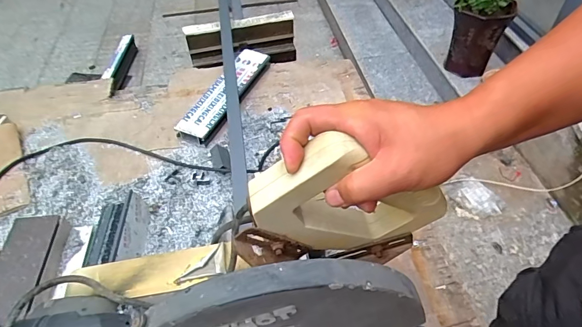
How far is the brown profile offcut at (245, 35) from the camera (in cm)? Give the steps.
Endpoints: (188, 51), (294, 35)
Actual size ≈ 30.4 cm
Apparent size = √((294 − 188)² + (51 − 35)²) = 107 px
Focal length ≈ 390 px
Distance from the camera = focal length × actual size ÷ apparent size = 390 × 30.4 ÷ 107 = 110.8 cm
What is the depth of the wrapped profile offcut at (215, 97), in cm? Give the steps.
Endpoints: (259, 52), (187, 140)
Actual size ≈ 28.4 cm
Apparent size = √((259 − 187)² + (140 − 52)²) = 114 px
Distance from the camera = focal length × actual size ÷ apparent size = 390 × 28.4 ÷ 114 = 97.2 cm
